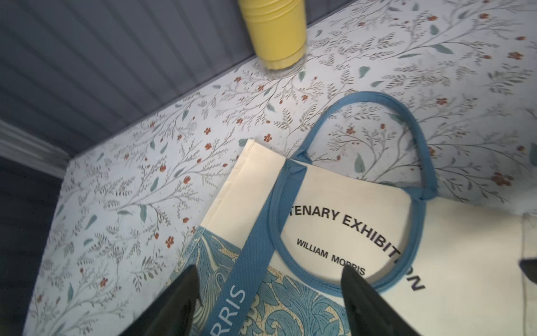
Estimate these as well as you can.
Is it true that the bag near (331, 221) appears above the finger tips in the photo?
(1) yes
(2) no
1
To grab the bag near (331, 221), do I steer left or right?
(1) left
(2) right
2
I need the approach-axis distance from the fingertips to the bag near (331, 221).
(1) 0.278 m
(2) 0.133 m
2
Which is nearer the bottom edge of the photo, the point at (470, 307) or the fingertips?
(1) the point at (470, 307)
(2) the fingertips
1
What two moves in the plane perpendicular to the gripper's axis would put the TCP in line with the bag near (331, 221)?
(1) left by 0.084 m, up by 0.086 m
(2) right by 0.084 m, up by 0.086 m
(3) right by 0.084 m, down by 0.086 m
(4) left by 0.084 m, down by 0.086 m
3
